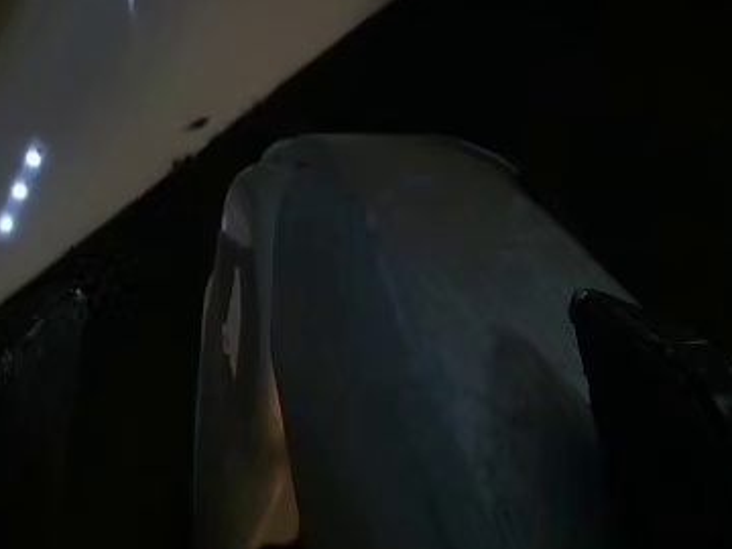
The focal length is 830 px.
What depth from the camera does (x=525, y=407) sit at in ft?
0.347

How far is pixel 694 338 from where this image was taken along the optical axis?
3.60 inches

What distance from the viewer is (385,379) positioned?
110mm

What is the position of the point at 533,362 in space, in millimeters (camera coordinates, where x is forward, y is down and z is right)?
(114, 12, 22)

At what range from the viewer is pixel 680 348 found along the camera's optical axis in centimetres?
8.9

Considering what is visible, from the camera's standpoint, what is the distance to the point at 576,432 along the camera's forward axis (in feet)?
0.344

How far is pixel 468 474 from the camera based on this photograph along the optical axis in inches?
3.74

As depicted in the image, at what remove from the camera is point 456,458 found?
9.7 centimetres

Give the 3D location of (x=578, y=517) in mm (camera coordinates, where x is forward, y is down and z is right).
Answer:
(93, 26, 22)

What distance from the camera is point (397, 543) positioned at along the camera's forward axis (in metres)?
0.094

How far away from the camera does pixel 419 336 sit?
112 millimetres

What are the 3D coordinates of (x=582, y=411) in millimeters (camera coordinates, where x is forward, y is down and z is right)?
(109, 17, 27)
